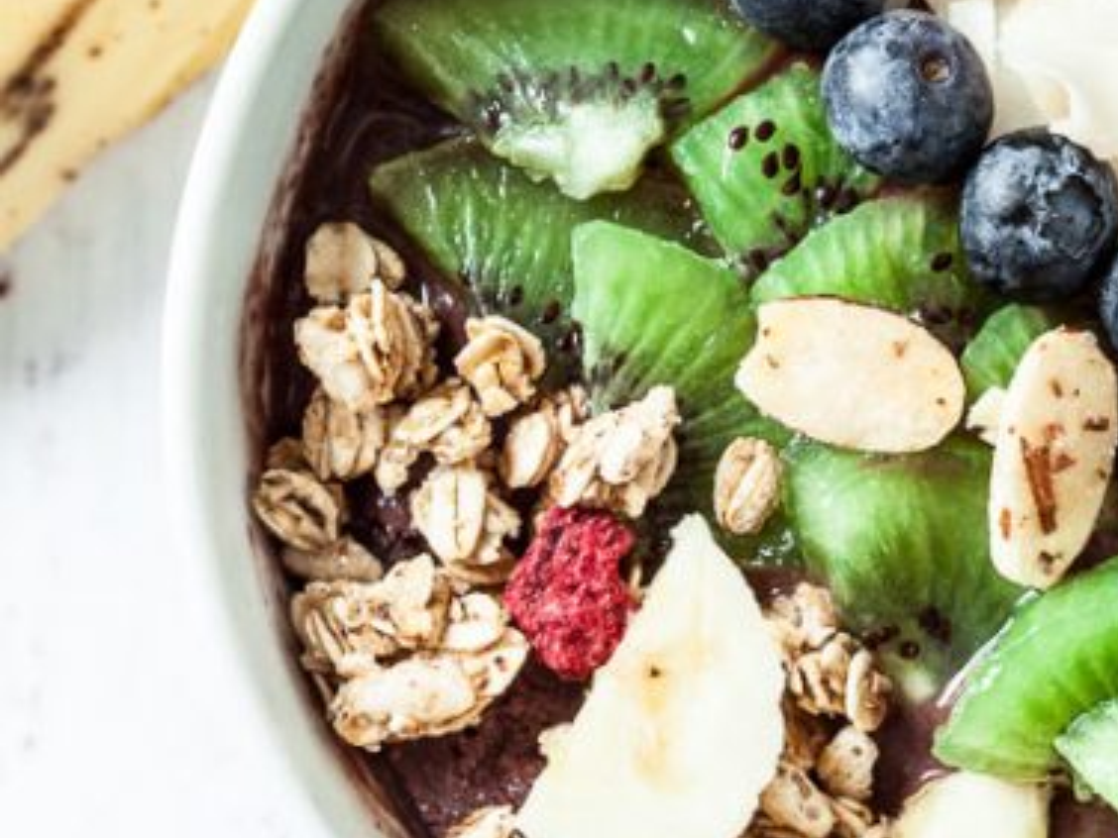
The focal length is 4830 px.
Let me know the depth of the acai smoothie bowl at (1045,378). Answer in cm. about 41.2 cm
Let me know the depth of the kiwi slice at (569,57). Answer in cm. about 42.8 cm
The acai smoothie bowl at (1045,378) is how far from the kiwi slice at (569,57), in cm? about 5.2 cm
